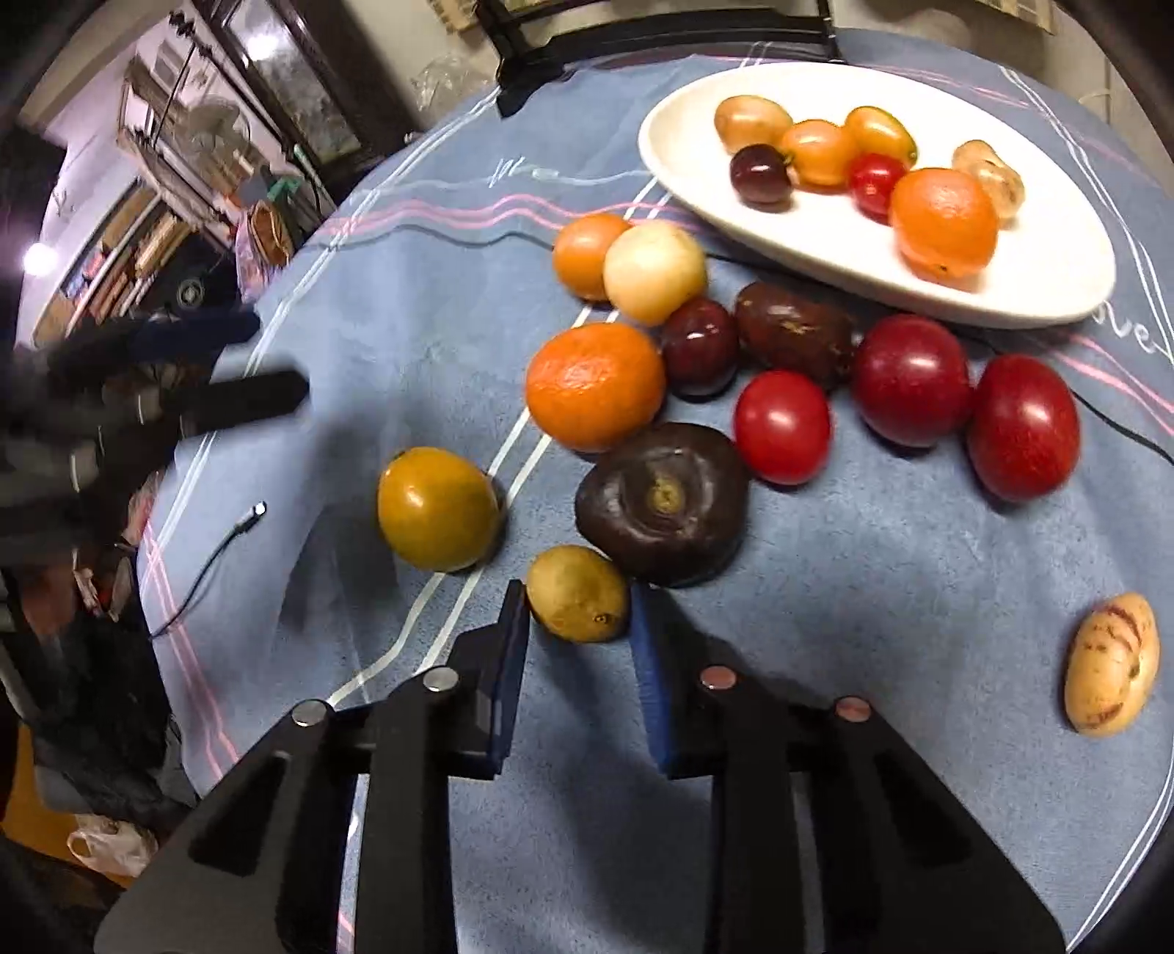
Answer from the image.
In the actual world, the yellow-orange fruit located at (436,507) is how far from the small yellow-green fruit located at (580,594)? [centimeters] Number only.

4.9

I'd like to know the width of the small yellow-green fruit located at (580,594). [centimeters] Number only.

2.7

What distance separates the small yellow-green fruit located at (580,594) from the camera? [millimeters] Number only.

110

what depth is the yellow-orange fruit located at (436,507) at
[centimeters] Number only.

12.6

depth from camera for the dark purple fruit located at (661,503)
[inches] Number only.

4.5

